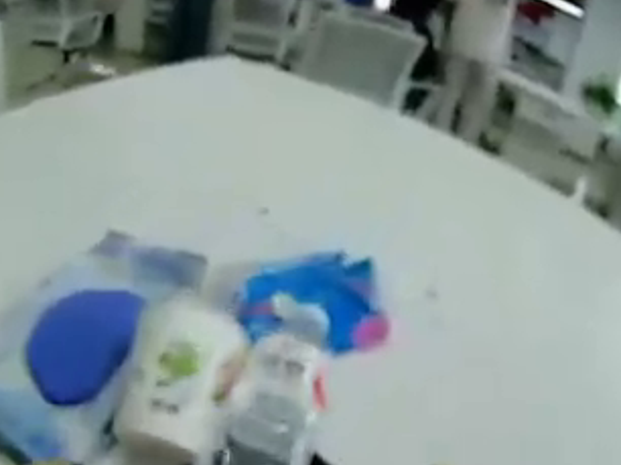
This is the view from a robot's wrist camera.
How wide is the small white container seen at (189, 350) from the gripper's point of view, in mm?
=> 56 mm
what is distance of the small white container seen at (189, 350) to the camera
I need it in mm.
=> 233 mm
